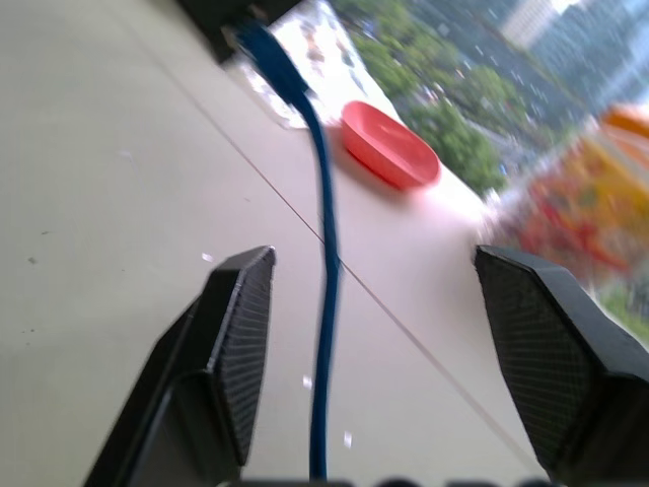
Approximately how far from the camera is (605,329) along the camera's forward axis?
0.206ft

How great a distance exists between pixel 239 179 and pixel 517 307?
282mm

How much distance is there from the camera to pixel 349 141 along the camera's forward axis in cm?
50.1

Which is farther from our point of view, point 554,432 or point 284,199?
point 284,199

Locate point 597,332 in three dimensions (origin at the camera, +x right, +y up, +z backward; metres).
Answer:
(0.044, -0.014, -0.062)

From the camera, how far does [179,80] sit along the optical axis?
36.9 centimetres

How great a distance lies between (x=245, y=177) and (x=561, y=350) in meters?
0.302

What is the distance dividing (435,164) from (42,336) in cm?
51.4

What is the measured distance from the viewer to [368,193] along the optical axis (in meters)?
0.468

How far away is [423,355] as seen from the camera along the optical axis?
324 millimetres

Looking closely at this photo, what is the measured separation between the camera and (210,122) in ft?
1.175

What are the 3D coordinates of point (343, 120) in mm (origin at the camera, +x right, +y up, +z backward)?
(31, 161, -523)

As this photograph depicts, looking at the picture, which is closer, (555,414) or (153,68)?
(555,414)

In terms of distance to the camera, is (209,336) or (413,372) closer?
(209,336)

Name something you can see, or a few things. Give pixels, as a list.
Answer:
- blue Ethernet cable [331, 264]

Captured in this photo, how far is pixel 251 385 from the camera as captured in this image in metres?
0.073

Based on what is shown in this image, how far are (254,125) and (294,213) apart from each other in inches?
4.70

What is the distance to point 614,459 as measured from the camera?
6.0cm
